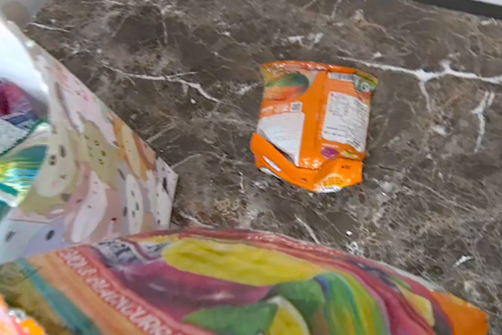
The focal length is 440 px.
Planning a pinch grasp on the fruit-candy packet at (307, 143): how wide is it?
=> Around 11.3 cm across.
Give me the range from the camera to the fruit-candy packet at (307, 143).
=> Looks like 43.9 cm.
